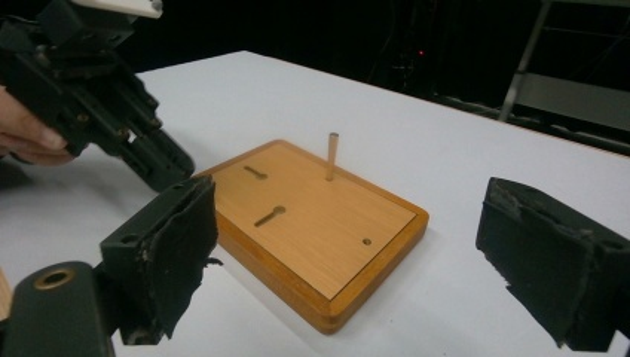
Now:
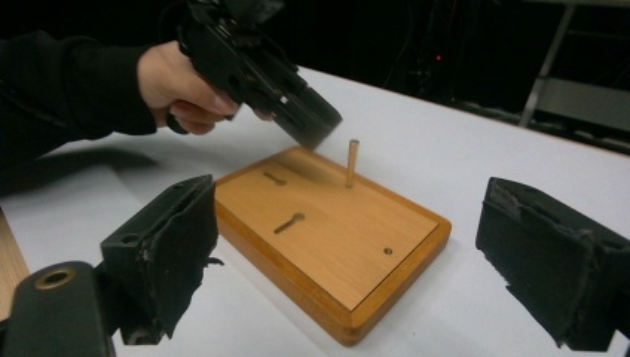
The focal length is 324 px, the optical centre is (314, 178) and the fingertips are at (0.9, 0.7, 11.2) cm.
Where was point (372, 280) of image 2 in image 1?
[351, 270]
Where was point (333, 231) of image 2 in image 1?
[313, 223]
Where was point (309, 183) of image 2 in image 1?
[290, 176]
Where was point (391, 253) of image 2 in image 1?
[370, 244]
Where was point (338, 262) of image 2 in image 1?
[317, 253]
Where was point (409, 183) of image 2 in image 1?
[388, 176]
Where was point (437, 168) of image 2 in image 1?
[416, 161]
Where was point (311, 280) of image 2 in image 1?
[291, 271]
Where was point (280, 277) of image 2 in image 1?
[260, 269]
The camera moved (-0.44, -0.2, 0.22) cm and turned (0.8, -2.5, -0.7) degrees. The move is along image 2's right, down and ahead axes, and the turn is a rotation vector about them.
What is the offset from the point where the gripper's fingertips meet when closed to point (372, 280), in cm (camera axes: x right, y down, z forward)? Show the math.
Same point in image 1: (351, 270)
Lens distortion: small
Corrected for the turn = (351, 270) rotated by (-0.8, 2.5, 0.7) degrees = (364, 276)
Shift in x = 364 − 372 = -8 px, too small to triangulate
Estimated depth ≈ 19.3 cm
Right of the camera = (x − centre x) × depth ÷ focal length = (372 − 314) × 19.3 ÷ 324 = 3.5 cm
Down from the camera = (y − centre y) × depth ÷ focal length = (280 − 178) × 19.3 ÷ 324 = 6.1 cm
Offset = (right, down, depth) − fingertips = (3.5, 6.1, 19.3) − (0.9, 0.7, 11.2) = (2.6, 5.4, 8.1) cm
Between the fingers? no
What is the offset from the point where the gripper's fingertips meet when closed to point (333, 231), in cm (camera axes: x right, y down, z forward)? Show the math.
Same point in image 1: (313, 223)
Lens distortion: small
Corrected for the turn = (313, 223) rotated by (-0.8, 2.5, 0.7) degrees = (327, 228)
Shift in x = 327 − 333 = -6 px, too small to triangulate
Estimated depth ≈ 22.9 cm
Right of the camera = (x − centre x) × depth ÷ focal length = (333 − 314) × 22.9 ÷ 324 = 1.3 cm
Down from the camera = (y − centre y) × depth ÷ focal length = (231 − 178) × 22.9 ÷ 324 = 3.7 cm
Offset = (right, down, depth) − fingertips = (1.3, 3.7, 22.9) − (0.9, 0.7, 11.2) = (0.4, 3.0, 11.7) cm
Between the fingers? no
